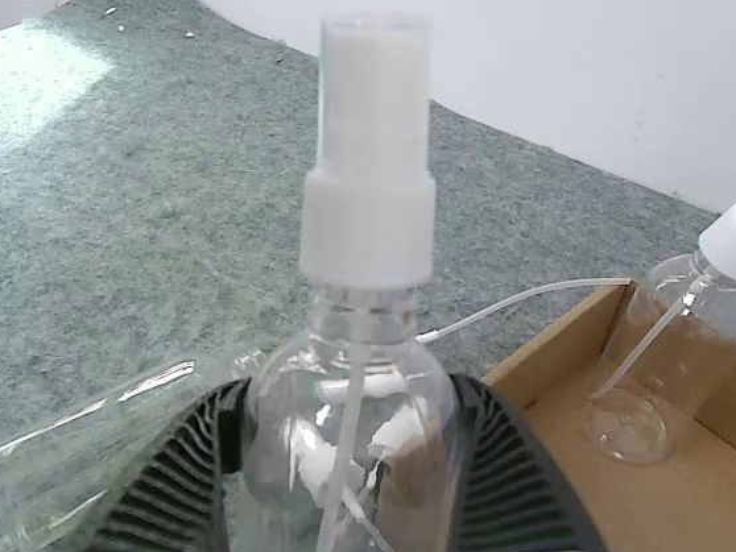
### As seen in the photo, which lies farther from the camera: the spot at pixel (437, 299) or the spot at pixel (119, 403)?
spot at pixel (437, 299)

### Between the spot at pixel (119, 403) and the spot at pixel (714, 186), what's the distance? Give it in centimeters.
43.7

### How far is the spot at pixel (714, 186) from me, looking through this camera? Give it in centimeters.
45.4

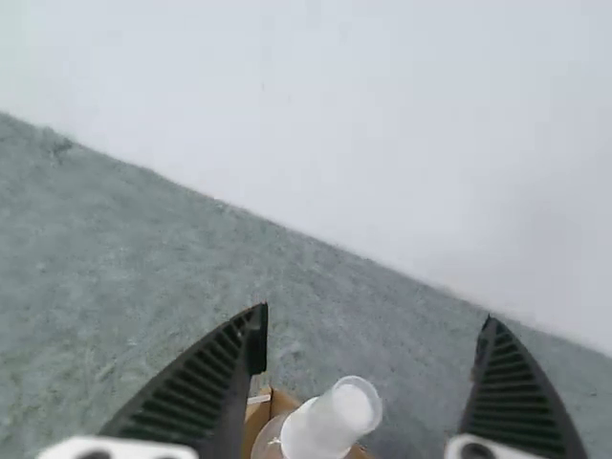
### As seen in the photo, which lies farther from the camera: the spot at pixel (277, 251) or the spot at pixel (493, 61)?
spot at pixel (277, 251)

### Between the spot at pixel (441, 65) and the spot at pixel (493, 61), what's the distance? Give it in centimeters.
4.1

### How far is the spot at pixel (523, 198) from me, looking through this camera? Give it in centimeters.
40.7

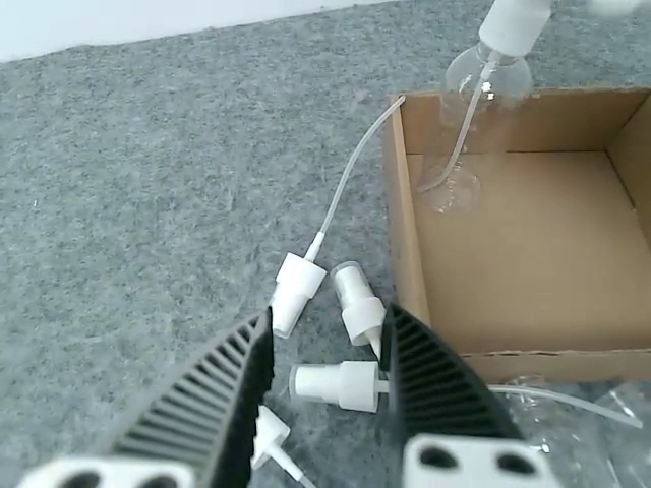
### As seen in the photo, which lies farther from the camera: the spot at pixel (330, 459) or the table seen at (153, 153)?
table seen at (153, 153)

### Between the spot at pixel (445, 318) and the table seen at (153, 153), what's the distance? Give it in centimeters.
25.4

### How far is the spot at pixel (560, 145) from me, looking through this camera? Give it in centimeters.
34.3

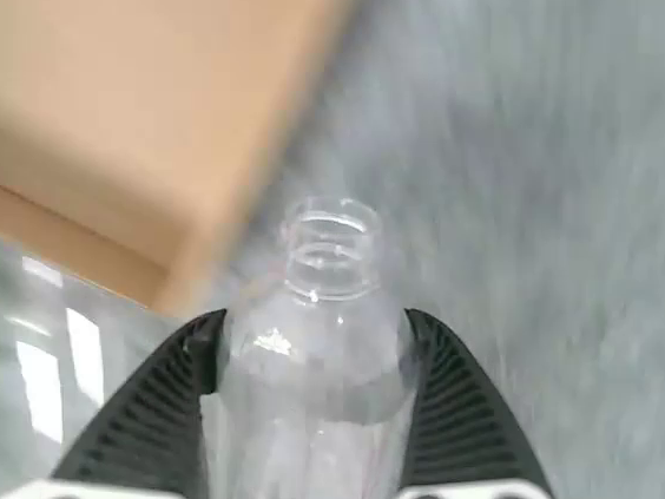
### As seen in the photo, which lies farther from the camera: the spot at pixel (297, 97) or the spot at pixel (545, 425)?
spot at pixel (545, 425)

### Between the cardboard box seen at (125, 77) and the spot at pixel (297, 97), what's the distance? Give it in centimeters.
6.8

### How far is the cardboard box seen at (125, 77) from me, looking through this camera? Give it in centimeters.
21.2

